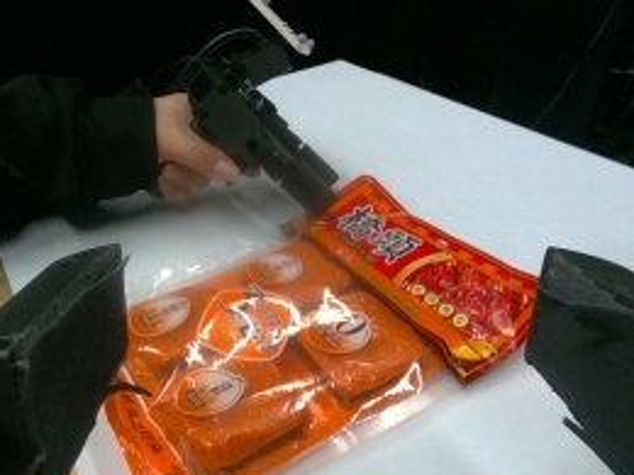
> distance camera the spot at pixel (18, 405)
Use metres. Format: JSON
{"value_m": 0.060}
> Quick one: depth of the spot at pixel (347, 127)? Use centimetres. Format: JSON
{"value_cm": 57.5}
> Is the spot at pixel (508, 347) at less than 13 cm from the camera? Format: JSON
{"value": false}
